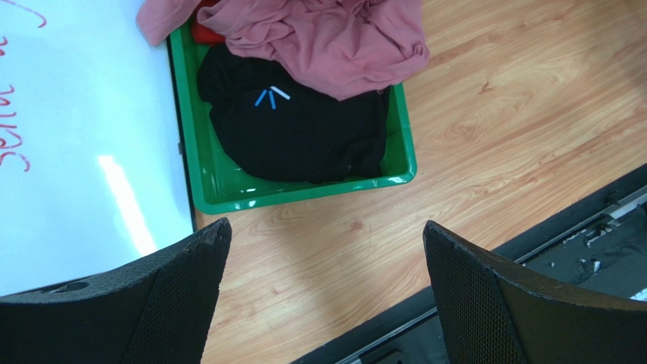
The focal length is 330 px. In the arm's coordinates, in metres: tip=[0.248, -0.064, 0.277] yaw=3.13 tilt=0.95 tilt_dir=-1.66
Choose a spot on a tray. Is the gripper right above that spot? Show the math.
Tray: at (227, 189)
Spot straight below the gripper: (305, 214)
Error right in the picture ≈ -0.096 m
Error up in the picture ≈ 0.030 m
Picture right, in the arm's axes = (cos(yaw), sin(yaw)) = (cos(3.13), sin(3.13)) = (-1.000, 0.012)
Picture up, in the arm's axes = (-sin(yaw), cos(yaw)) = (-0.012, -1.000)
Move = error right × picture right + error up × picture up = -0.096 × (-1.000, 0.012) + 0.030 × (-0.012, -1.000) = (0.096, -0.031) m
Goal = tip + move = (0.248, -0.064) + (0.096, -0.031) = (0.344, -0.095) m
Length of the move = √(0.096² + (-0.031)²) = 0.101 m
Lined up (within 0.02 m)? 0.101 ≥ 0.02, so no
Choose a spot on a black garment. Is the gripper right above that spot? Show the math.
Black garment: at (304, 136)
Spot straight below the gripper: (305, 214)
Error right in the picture ≈ -0.005 m
Error up in the picture ≈ 0.091 m
Picture right, in the arm's axes = (cos(yaw), sin(yaw)) = (cos(3.13), sin(3.13)) = (-1.000, 0.012)
Picture up, in the arm's axes = (-sin(yaw), cos(yaw)) = (-0.012, -1.000)
Move = error right × picture right + error up × picture up = -0.005 × (-1.000, 0.012) + 0.091 × (-0.012, -1.000) = (0.004, -0.091) m
Goal = tip + move = (0.248, -0.064) + (0.004, -0.091) = (0.252, -0.155) m
Length of the move = √(0.004² + (-0.091)²) = 0.091 m
Lined up (within 0.02 m)? 0.091 ≥ 0.02, so no
